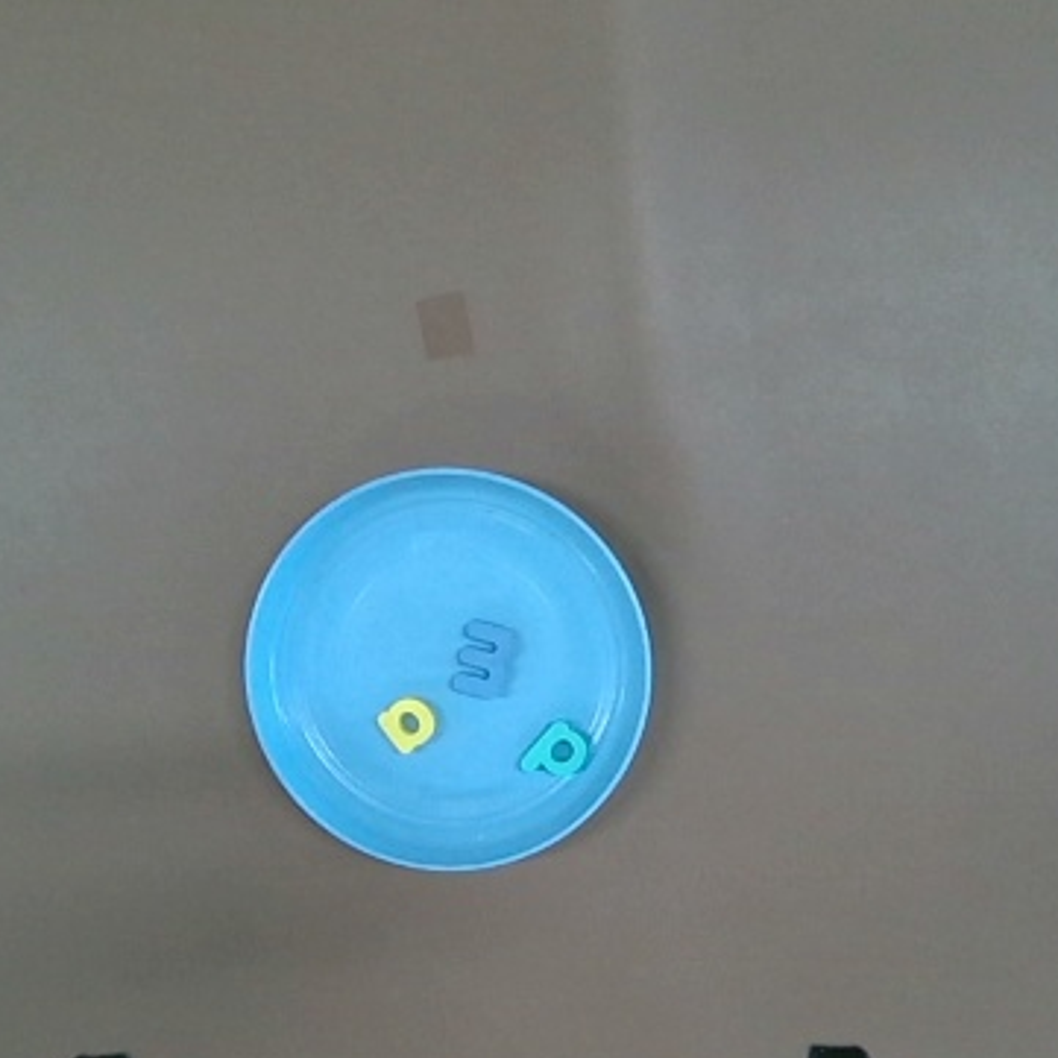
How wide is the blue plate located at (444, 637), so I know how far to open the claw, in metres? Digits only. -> 0.196
